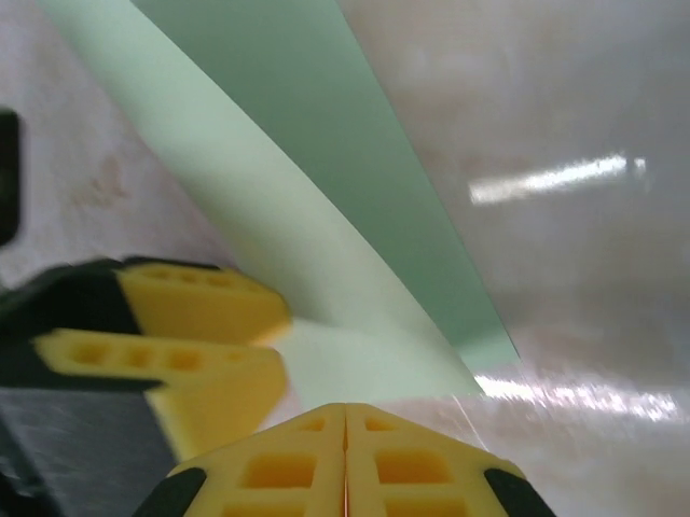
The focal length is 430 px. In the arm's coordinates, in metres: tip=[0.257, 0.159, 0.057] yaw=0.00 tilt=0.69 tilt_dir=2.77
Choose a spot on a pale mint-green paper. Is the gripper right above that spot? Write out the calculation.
Pale mint-green paper: at (286, 58)
Spot straight below the gripper: (444, 349)
Offset right in the image ≈ -0.061 m
Offset up in the image ≈ 0.092 m
Image right, in the arm's axes = (cos(yaw), sin(yaw)) = (cos(0.00), sin(0.00)) = (1.000, 0.000)
Image up, in the arm's axes = (-sin(yaw), cos(yaw)) = (0.000, 1.000)
Move = offset right × image right + offset up × image up = -0.061 × (1.000, 0.000) + 0.092 × (0.000, 1.000) = (-0.061, 0.092) m
New position = tip + move = (0.257, 0.159) + (-0.061, 0.092) = (0.196, 0.251) m
Distance to move = √((-0.061)² + 0.092²) = 0.110 m
Lined up (within 0.02 m)? 0.110 ≥ 0.02, so no
